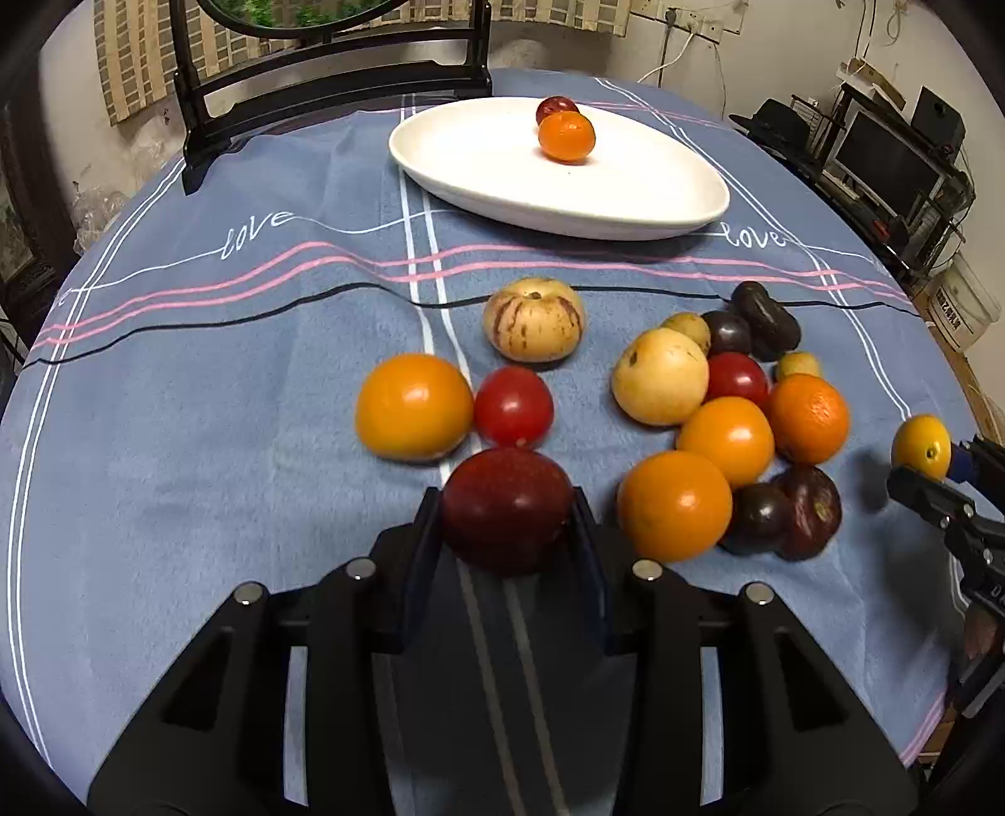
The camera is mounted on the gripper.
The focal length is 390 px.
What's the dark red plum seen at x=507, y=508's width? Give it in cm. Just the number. 3.4
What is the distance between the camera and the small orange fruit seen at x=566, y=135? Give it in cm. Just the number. 24.2
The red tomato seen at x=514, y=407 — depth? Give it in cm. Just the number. 12.7
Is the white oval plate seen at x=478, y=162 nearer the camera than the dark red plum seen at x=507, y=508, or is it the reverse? dark red plum
